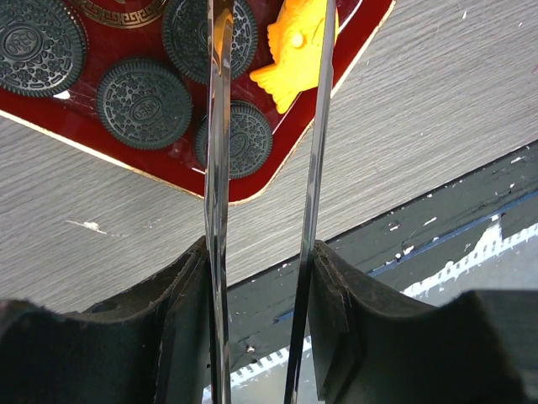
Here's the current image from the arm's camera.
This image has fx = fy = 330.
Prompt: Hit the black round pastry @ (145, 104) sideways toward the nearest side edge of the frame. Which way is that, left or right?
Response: Left

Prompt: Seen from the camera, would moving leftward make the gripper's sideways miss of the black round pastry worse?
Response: No

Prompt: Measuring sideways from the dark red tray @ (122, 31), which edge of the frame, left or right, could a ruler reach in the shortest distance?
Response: Left

